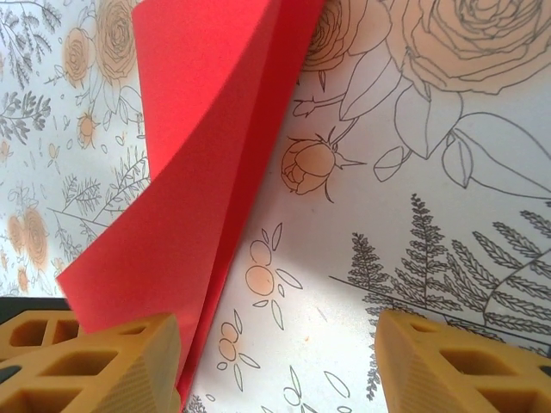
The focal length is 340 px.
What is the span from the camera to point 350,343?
0.331 ft

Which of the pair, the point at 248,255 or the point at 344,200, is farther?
the point at 248,255

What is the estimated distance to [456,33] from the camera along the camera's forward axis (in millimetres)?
76

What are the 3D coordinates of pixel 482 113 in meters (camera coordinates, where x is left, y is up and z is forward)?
(-0.046, 0.021, 0.074)

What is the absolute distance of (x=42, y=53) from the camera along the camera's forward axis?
7.98 inches

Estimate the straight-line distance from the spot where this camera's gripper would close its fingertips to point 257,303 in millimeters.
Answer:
29

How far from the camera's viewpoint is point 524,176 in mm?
71

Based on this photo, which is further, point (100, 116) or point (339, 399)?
point (100, 116)

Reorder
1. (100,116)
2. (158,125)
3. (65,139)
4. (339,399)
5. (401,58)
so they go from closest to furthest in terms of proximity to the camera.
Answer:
(401,58) < (339,399) < (158,125) < (100,116) < (65,139)

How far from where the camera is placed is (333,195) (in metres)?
0.099

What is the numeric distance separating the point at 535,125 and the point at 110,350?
0.100 metres

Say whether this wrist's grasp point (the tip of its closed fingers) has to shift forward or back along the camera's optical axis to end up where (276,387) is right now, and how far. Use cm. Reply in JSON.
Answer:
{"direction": "forward", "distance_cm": 2.8}

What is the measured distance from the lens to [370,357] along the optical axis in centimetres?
9.8

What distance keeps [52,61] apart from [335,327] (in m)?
0.213

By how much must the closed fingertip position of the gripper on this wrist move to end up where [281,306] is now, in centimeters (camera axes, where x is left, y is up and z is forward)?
(-0.1, 0.0, 2.2)

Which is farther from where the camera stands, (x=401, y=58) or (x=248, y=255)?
(x=248, y=255)

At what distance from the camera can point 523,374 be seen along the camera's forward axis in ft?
0.201

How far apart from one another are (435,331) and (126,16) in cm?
16.8

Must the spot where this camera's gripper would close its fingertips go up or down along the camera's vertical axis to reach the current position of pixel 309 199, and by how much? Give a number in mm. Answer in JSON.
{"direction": "up", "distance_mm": 36}

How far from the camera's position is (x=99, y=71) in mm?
167

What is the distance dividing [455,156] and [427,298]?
0.119 feet

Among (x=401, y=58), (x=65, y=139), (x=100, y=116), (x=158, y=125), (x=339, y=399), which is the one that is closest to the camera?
(x=401, y=58)

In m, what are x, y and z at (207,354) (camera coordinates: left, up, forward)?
(0.029, -0.063, 0.143)

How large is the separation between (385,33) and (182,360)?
0.448 feet

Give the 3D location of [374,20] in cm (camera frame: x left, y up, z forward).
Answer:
(-2.5, 4.7, 8.6)

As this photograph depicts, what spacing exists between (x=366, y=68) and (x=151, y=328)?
0.085 metres

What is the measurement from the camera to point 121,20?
150 millimetres
